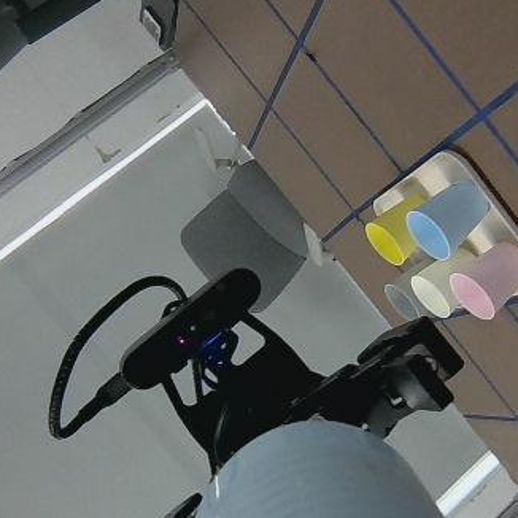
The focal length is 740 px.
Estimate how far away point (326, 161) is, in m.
1.247
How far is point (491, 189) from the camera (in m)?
0.920
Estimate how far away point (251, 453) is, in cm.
19.8
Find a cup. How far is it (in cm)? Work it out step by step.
Location: (482, 285)
Edges: (463, 306), (516, 246)
Span in the image = sqrt((516 - 463)^2 + (306 - 246)^2) = 80 px
Physical span ≈ 10.0 cm
Distance from the camera = focal length * physical span / span in the image = 740 * 10.0 / 80 = 92.5 cm
